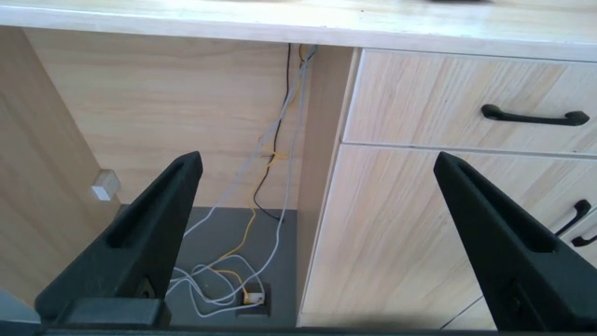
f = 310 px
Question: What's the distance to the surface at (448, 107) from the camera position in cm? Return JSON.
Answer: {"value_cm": 32.2}

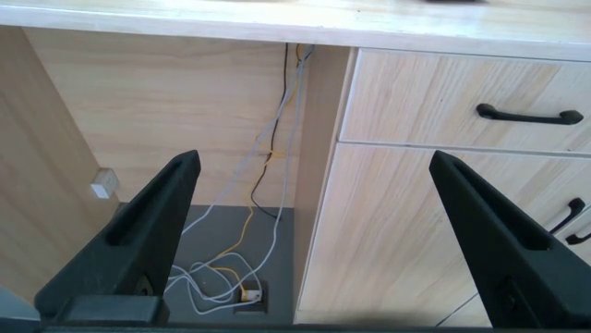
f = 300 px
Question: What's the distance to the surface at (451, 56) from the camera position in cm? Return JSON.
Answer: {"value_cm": 28.0}

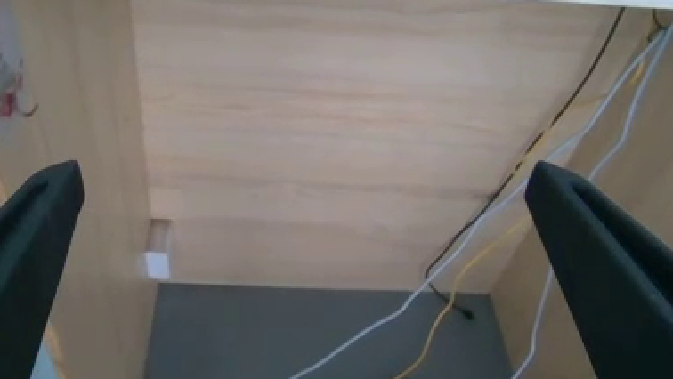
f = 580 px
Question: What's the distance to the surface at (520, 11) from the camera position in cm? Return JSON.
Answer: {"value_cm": 87.6}

